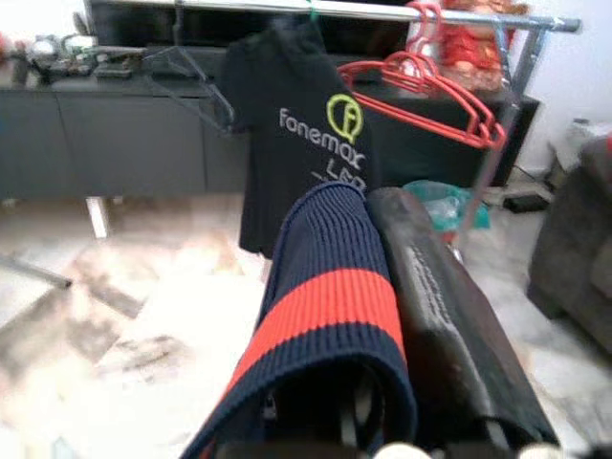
is the garment located at (325,305) behind the point at (154,273) depth-wise
Reply YES or NO. NO.
What distance is the point at (171,347) from the camera at? Answer in centimetres. Number only. 104.2
Between the point at (171,347) and the garment located at (325,305), how far is it? Answer in centimetres. Number only. 107.6
Depth of the point at (144,355) from the viewer? Answer in centimetres. Number only. 101.6
Would the point at (168,443) be farther from the viewpoint than the point at (593,169)? Reply YES or NO. NO.
